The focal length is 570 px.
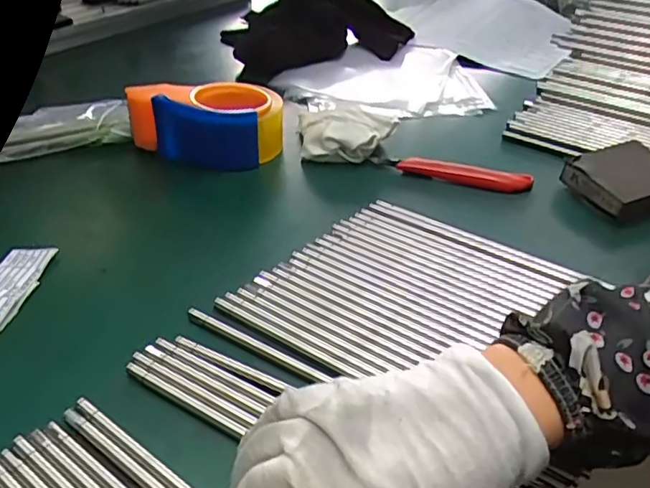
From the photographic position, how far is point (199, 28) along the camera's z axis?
0.811 meters

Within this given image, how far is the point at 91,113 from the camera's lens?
1.887 ft

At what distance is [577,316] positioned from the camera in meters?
0.259

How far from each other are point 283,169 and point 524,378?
35.4cm

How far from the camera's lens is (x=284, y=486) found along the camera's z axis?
23.4 cm

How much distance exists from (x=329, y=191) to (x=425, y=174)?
9.1 centimetres

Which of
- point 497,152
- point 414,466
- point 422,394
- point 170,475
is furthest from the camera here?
point 497,152

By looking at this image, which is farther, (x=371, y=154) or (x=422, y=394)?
(x=371, y=154)

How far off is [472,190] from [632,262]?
0.468 ft

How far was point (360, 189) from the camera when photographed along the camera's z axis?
1.711 feet

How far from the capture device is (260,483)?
239 mm

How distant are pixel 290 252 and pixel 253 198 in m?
0.096

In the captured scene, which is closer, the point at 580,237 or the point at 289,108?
the point at 580,237

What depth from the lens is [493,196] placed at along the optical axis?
1.687ft

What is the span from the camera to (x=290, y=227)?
1.525 ft

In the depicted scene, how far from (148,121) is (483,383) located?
416 mm

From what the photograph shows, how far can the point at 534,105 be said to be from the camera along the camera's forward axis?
2.058 ft

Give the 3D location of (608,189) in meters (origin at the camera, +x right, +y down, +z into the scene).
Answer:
(0.235, -0.045, 0.469)

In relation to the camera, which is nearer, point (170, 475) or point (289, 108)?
point (170, 475)

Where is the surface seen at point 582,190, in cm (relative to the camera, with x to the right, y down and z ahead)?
(22.3, -4.6, 49.0)

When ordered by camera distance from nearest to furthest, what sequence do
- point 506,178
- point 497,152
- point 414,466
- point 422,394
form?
point 414,466, point 422,394, point 506,178, point 497,152

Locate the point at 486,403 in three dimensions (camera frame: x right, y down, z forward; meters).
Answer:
(0.069, 0.068, 0.242)
